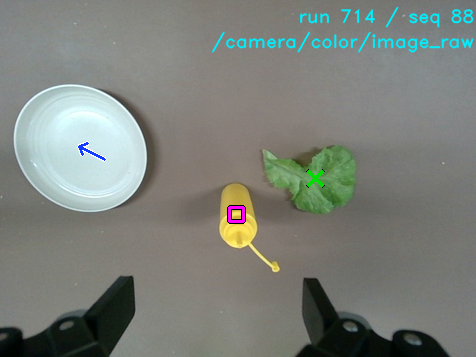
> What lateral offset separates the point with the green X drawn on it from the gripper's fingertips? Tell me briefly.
Approximately 140 millimeters to the right.
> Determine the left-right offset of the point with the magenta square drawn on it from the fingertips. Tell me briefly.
From here, 9 millimeters to the right.
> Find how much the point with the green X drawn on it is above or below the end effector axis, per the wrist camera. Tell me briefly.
Move 25 millimeters up.
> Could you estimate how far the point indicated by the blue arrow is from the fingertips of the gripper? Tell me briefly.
approx 395 millimeters
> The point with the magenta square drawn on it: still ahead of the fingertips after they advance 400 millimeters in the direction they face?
no
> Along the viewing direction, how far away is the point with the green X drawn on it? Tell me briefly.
Maybe 479 millimeters.
